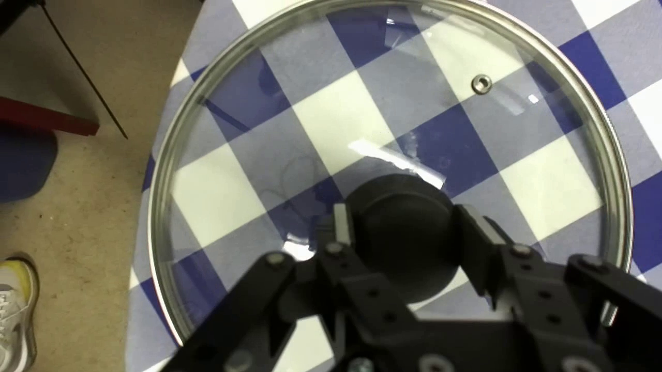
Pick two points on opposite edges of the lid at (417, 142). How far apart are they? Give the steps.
Physical size ≈ 24.4 cm
Edge pixels: (152, 186), (604, 112)
Apparent size = √((604 - 152)² + (186 - 112)²) = 458 px
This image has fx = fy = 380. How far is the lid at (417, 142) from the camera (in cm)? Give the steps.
Depth = focal length · physical size / apparent size = 380 · 24.4 / 458 = 20.2 cm
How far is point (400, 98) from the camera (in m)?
0.207
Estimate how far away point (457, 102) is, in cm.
20.8
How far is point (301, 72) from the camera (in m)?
0.207
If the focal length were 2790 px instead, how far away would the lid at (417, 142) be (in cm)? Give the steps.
Depth = focal length · physical size / apparent size = 2790 · 24.4 / 458 = 148.6 cm
